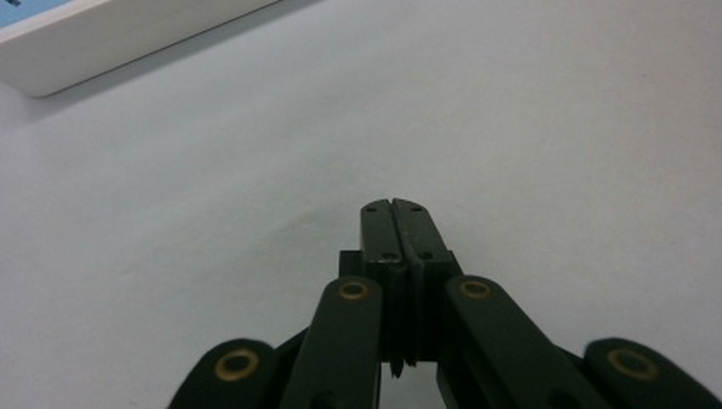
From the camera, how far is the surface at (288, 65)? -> 0.155 m
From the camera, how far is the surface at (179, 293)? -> 0.127 m
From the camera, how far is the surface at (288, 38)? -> 0.160 m
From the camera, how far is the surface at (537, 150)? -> 0.140 m
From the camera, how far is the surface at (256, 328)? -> 0.123 m
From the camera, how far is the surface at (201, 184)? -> 0.139 m
